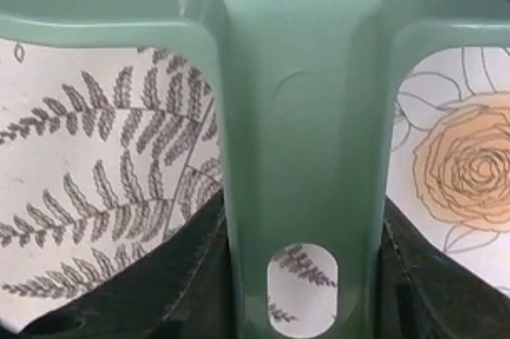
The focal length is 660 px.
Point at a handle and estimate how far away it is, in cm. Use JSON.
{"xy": [303, 89], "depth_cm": 10.2}
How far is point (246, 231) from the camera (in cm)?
11.4
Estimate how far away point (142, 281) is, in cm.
9.1
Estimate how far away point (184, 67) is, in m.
0.160
